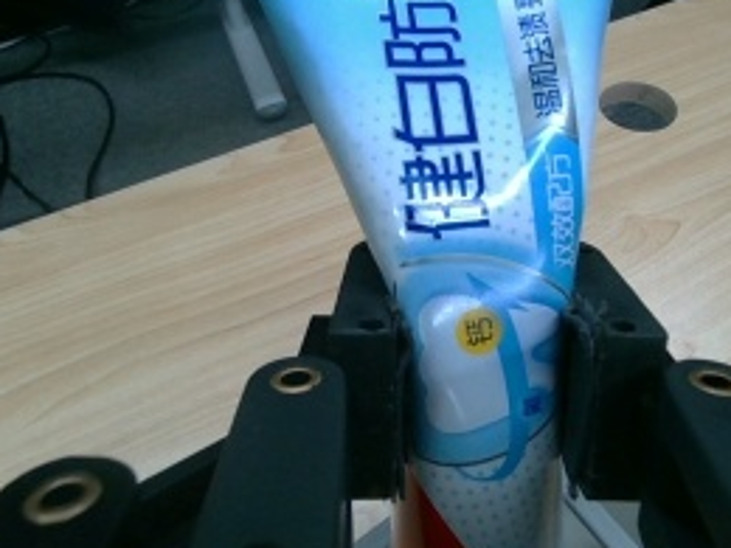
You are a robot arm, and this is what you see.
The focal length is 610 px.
Find the depth of the point at <74, 116>. Give it in centimetres. Answer in a sentence. -> The scene depth at the point at <74, 116> is 143.8 cm.
Is the camera more than 20 cm away from the point at <380, 462>? Reply YES or NO. -> NO
The point at <341, 476> closer than 4 cm to the lens? Reply YES or NO. -> NO
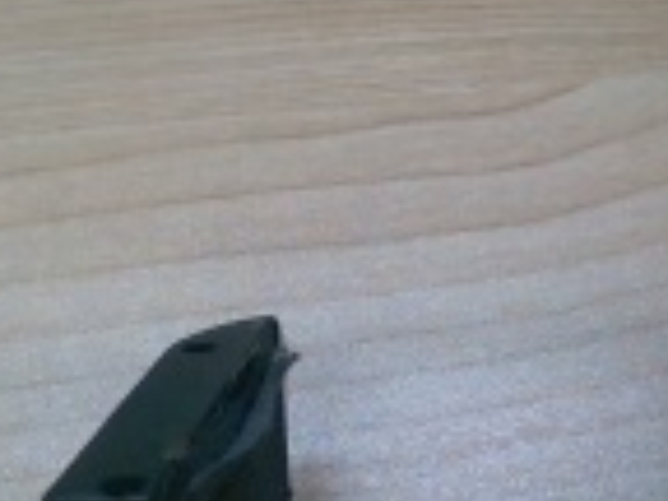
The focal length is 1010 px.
Find the depth of the point at <563, 85>. Give it in centimetres. Answer in a sentence. -> The scene depth at the point at <563, 85> is 13.8 cm.
Is the camera more than 30 cm away from the point at <211, 127>? Reply YES or NO. -> NO
The point at <340, 378> closer than 5 cm to the lens? Reply YES or NO. -> NO
